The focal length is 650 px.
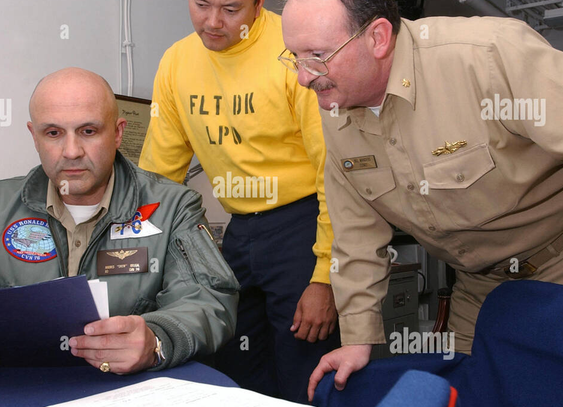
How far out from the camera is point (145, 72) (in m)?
3.15

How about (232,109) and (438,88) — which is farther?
(232,109)

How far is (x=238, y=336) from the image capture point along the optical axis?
213 cm

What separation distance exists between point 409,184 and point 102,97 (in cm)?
81

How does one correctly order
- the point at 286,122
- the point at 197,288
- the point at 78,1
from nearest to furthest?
the point at 197,288
the point at 286,122
the point at 78,1

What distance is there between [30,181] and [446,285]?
4545 millimetres

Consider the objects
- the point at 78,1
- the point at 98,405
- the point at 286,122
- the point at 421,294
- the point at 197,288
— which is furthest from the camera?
the point at 421,294

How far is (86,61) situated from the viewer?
9.27 feet

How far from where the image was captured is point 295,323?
200cm

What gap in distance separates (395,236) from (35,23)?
2.89 meters

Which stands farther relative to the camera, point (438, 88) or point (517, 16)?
point (517, 16)

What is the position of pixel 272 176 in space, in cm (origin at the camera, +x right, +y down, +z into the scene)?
(-3, -9, 210)

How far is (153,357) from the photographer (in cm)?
121

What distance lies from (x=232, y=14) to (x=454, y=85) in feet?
2.53

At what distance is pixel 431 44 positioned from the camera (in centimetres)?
162

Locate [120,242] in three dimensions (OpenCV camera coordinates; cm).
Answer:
(-39, 9, 153)

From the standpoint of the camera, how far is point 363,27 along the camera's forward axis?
61.4 inches

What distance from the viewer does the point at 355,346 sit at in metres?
1.60

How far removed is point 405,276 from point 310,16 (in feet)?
8.96

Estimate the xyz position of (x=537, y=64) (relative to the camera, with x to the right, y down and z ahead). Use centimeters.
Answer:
(55, -30, 145)

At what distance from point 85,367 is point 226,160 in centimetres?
102

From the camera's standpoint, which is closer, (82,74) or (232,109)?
(82,74)

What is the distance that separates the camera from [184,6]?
346cm
